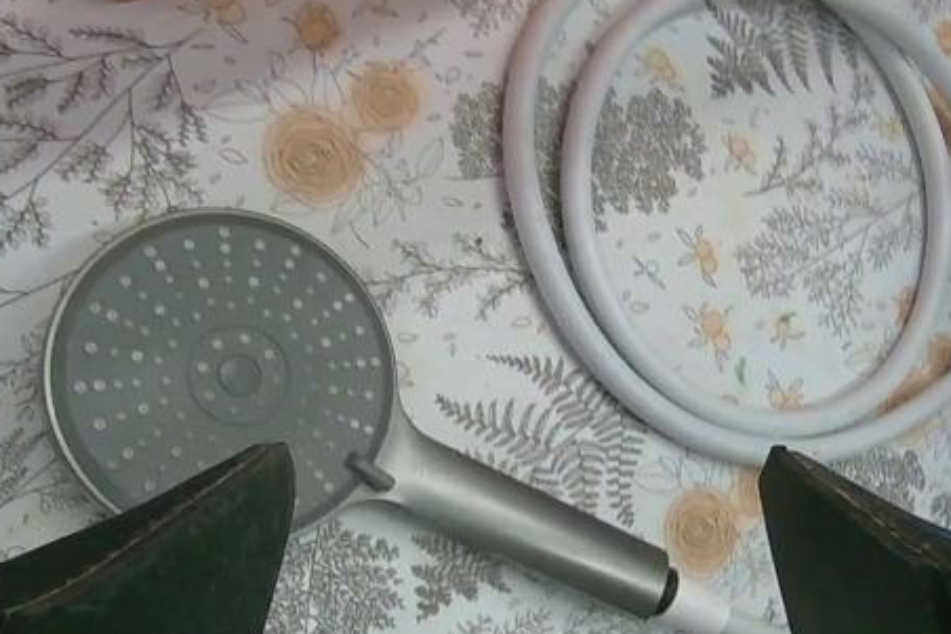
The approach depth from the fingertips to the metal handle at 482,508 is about 8.0 centimetres.
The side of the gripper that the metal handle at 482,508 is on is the left.
